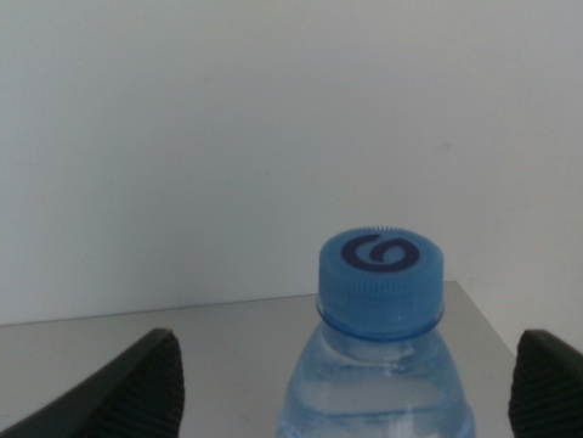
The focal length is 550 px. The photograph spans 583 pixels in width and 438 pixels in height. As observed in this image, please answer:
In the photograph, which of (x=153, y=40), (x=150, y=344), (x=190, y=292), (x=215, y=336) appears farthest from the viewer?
(x=190, y=292)

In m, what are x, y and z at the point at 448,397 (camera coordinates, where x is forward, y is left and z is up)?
(0.317, -0.092, -0.104)

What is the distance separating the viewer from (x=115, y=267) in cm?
38.3

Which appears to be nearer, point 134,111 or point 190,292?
point 134,111

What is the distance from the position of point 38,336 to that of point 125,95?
17.0cm

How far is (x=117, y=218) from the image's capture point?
1.201 feet

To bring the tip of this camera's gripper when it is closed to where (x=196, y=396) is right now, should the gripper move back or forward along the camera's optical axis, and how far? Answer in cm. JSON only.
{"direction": "forward", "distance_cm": 20.4}

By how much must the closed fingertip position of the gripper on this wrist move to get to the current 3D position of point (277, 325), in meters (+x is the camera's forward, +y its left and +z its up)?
(0.262, 0.022, -0.042)

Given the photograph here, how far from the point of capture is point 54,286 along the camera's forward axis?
0.383 metres

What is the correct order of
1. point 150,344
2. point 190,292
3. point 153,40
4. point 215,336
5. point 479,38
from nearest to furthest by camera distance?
point 150,344 → point 153,40 → point 479,38 → point 215,336 → point 190,292

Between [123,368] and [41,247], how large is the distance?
0.303m

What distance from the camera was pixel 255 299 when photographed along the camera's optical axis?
16.12 inches

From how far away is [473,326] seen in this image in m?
0.376

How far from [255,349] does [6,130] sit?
19.9cm

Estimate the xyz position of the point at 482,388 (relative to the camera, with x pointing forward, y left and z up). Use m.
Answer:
(0.324, -0.114, -0.101)

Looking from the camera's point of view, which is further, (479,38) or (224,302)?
(224,302)

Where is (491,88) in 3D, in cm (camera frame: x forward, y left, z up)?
(35.9, -13.2, 8.7)

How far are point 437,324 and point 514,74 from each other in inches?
6.90

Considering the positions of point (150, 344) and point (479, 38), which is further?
point (479, 38)

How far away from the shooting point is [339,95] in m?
0.348

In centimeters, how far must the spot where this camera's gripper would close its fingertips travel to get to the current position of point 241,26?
25.2

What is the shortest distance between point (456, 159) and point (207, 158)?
17.1 centimetres

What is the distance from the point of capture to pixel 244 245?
0.389m

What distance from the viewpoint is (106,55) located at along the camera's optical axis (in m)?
0.319

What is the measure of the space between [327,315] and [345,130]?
13.0 centimetres

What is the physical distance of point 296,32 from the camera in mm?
327

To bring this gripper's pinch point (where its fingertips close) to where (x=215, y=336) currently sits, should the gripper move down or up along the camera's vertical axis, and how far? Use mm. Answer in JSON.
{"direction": "down", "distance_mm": 47}
